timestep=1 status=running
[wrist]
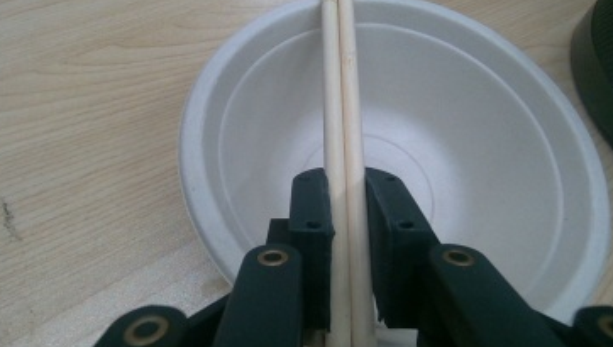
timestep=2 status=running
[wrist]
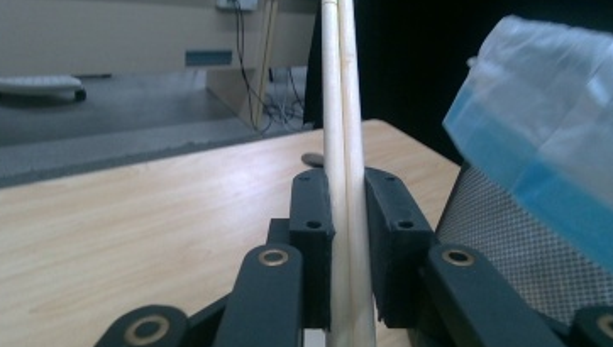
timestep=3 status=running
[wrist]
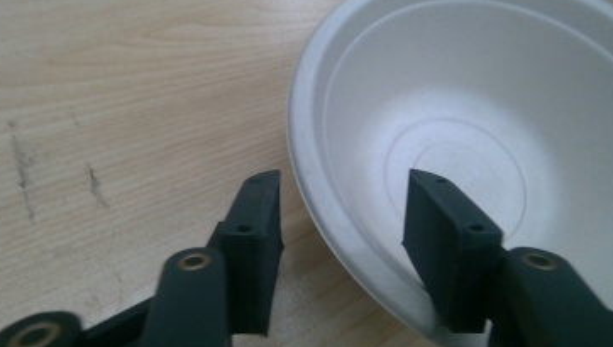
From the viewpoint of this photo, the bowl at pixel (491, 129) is 17cm away.
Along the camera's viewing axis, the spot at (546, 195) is 15cm out.
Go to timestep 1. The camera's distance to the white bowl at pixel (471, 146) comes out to 17cm.
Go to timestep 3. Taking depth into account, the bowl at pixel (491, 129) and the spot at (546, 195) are 4cm apart.
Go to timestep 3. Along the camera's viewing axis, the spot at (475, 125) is 17cm out.
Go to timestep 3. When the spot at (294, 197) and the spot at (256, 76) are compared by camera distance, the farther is the spot at (256, 76).
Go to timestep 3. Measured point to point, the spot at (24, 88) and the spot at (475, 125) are 19cm apart.
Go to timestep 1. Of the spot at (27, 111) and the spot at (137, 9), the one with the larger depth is the spot at (137, 9).
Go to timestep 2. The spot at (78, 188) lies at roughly 43cm from the camera.
